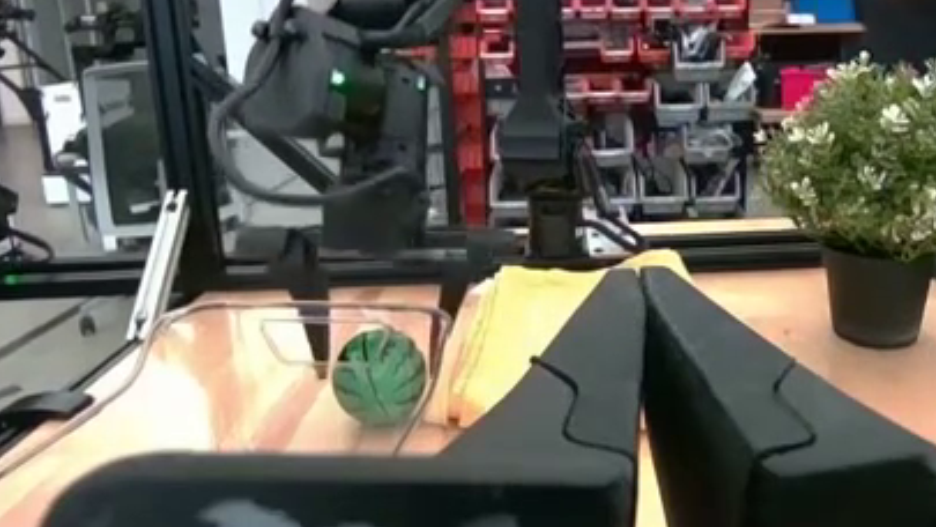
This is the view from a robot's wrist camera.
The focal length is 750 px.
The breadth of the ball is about 2.4 in.
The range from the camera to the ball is 18.9 in.
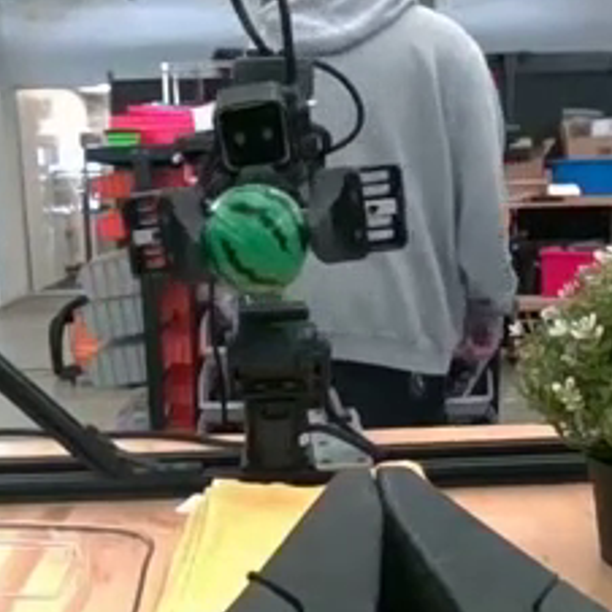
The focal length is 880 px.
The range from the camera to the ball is 18.7 in.
